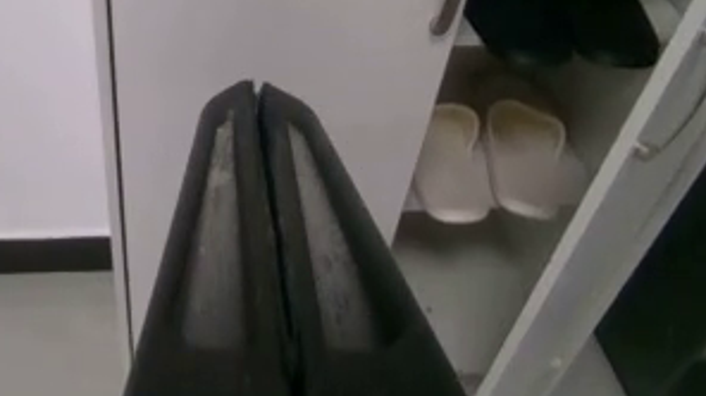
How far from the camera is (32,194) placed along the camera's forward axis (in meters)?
0.993

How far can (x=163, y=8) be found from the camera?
19.26 inches

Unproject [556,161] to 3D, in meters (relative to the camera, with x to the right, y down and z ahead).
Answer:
(0.213, -0.042, 0.907)

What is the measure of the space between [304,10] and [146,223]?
0.775ft

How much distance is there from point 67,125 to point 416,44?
52.1cm

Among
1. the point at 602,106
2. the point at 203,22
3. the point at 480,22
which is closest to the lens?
the point at 203,22

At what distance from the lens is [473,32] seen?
672 millimetres

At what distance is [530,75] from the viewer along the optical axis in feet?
3.245

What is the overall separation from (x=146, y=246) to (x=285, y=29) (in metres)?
0.244

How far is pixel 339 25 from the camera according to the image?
1.778ft

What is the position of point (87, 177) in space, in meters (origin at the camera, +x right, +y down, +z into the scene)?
(-0.348, -0.026, 0.990)

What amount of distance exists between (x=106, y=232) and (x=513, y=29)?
64.8 cm

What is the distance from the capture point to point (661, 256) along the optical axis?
41.26 inches

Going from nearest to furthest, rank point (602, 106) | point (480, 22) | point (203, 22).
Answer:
1. point (203, 22)
2. point (480, 22)
3. point (602, 106)

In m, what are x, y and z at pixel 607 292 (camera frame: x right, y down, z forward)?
(0.246, 0.092, 0.860)

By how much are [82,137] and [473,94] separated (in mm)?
474

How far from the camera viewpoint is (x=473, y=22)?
679 mm

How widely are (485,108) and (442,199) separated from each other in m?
0.158

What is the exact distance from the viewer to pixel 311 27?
21.14 inches

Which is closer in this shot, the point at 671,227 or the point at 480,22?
the point at 480,22

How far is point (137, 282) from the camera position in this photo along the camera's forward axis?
69.7 cm
